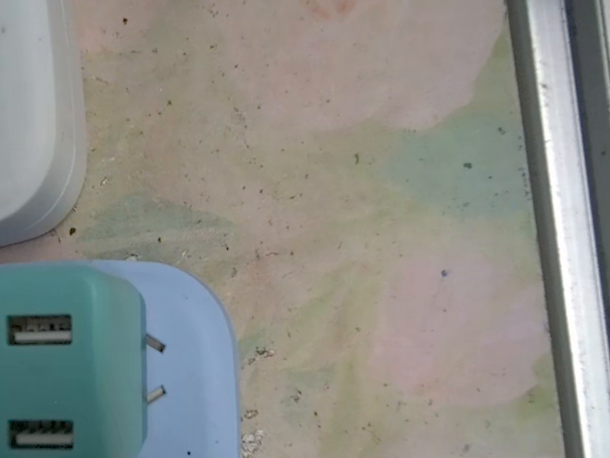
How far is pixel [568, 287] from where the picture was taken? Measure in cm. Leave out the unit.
17.2

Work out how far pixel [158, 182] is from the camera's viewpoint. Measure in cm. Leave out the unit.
16.3

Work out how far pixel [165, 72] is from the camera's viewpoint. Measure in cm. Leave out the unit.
16.9

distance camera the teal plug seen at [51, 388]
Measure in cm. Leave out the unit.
8.0

